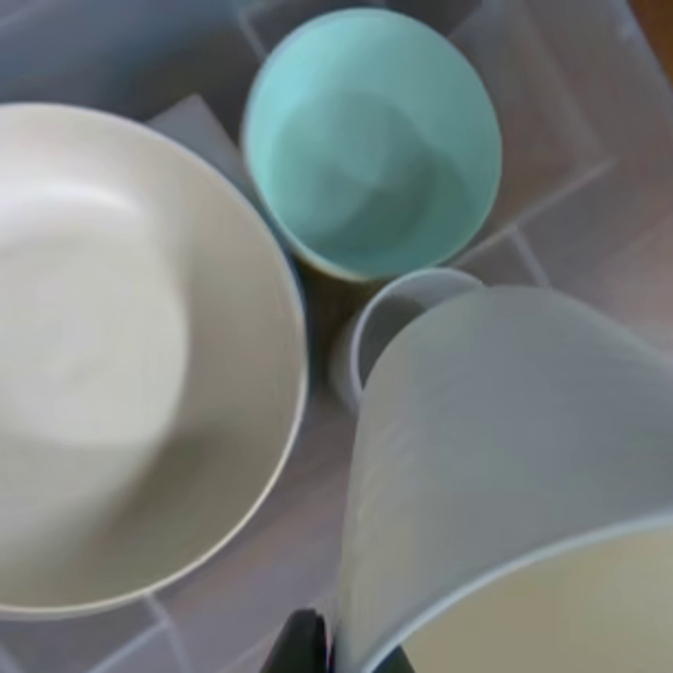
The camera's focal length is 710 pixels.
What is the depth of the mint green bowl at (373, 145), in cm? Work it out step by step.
Physical span ~ 11.5 cm
Edge pixels: (255, 181), (490, 103)
Span in pixels = sqrt((490 - 255)**2 + (181 - 103)**2) = 248 px
Distance = focal length * physical span / span in pixels = 710 * 11.5 / 248 = 32.9 cm
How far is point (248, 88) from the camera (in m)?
0.37
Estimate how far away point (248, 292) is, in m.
0.32
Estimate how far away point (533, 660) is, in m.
0.14
